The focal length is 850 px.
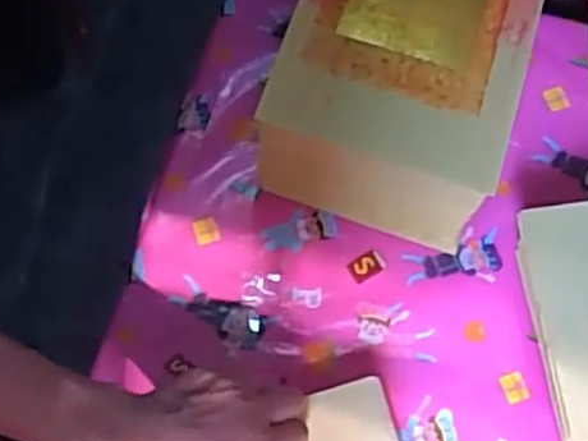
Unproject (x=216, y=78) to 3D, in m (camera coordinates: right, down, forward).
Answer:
(-0.063, -0.117, 0.699)

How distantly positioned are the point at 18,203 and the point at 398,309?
1.068 m

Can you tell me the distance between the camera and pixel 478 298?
643 mm

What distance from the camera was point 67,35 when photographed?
4.713 feet

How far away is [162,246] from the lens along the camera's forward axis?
2.137 feet

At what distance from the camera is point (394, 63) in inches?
21.74

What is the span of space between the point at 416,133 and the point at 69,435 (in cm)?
26.7

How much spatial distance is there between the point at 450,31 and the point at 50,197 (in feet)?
3.659

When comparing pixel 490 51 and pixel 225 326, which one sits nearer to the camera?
pixel 490 51

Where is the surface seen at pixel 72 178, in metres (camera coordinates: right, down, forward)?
(-0.394, -0.076, 1.529)

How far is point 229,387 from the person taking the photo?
50.3cm

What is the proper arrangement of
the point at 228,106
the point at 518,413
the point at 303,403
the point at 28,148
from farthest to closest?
1. the point at 28,148
2. the point at 228,106
3. the point at 518,413
4. the point at 303,403

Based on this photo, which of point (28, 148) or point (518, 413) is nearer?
point (518, 413)

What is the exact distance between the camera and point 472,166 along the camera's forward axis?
52.1 cm

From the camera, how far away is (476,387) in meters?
0.619

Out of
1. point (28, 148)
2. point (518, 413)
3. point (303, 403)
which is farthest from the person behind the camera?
point (28, 148)

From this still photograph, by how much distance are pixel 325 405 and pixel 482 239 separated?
0.188 metres

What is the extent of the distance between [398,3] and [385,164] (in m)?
0.120

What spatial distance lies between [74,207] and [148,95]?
0.812 feet

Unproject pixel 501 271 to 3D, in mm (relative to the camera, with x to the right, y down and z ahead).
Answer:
(160, 39, 652)

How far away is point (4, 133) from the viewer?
1.513m

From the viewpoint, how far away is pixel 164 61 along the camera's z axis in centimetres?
144.8

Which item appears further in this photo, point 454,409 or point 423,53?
point 454,409
